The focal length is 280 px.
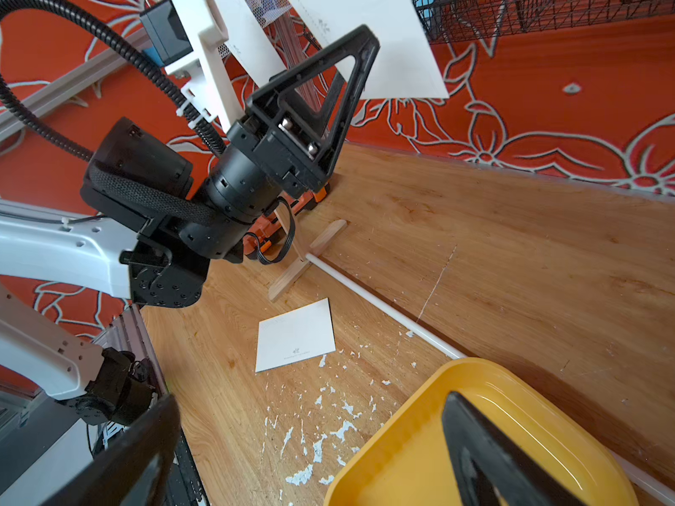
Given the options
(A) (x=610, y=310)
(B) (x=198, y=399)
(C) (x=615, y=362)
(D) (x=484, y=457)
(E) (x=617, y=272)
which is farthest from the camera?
(B) (x=198, y=399)

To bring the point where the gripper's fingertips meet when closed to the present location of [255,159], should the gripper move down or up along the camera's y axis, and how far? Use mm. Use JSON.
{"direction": "up", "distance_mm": 116}

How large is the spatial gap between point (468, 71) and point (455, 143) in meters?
0.14

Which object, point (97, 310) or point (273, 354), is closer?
point (273, 354)

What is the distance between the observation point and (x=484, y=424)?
82mm

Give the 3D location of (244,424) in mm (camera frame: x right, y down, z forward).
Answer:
(-144, 245, 427)

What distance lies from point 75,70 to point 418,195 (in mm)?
706

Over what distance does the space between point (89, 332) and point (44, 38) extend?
596 mm

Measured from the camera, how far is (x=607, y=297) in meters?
0.39

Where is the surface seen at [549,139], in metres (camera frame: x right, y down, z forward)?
(0.369, -0.187, 0.532)

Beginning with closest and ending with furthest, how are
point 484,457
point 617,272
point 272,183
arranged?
1. point 484,457
2. point 272,183
3. point 617,272

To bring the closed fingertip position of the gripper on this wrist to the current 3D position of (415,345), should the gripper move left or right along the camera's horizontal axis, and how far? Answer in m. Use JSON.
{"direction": "right", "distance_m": 0.119}

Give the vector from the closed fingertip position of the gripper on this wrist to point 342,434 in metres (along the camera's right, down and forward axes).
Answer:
(0.013, 0.175, 0.286)

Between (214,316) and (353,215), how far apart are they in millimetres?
368

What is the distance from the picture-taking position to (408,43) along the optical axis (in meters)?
0.21

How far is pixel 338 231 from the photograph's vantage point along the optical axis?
24.29 inches

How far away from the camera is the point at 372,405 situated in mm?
394

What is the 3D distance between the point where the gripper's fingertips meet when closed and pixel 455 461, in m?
0.05

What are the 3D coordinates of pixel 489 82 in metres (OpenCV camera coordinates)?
(0.271, -0.288, 0.533)

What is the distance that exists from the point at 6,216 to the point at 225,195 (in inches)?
8.00

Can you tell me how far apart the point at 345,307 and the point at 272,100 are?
0.37 meters

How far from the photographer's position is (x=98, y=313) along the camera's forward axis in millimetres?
665

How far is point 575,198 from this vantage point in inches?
19.64

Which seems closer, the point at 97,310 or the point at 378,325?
the point at 378,325

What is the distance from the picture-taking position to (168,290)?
273 mm

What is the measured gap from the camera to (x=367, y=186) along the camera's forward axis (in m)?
0.69
